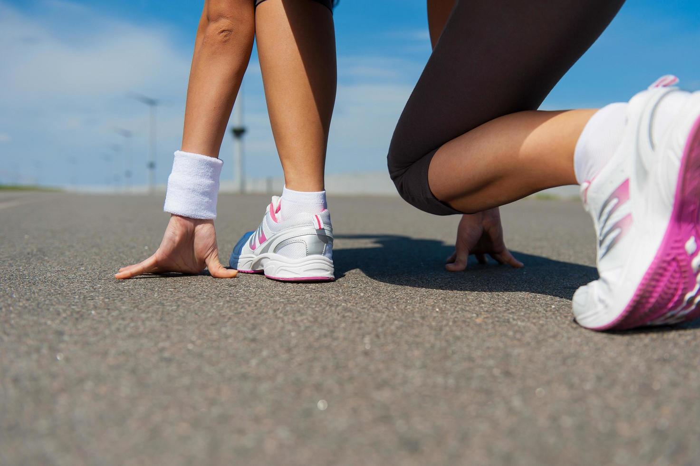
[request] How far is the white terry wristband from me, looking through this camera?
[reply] 859 millimeters.
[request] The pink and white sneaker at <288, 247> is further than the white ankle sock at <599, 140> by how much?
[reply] 204 millimeters.
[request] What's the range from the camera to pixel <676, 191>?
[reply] 600 millimeters.
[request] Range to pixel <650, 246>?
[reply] 610 millimeters.
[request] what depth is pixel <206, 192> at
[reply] 871 millimeters.
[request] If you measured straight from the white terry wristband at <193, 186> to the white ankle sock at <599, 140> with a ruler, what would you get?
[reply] 466 millimeters.
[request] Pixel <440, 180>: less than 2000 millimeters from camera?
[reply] Yes.
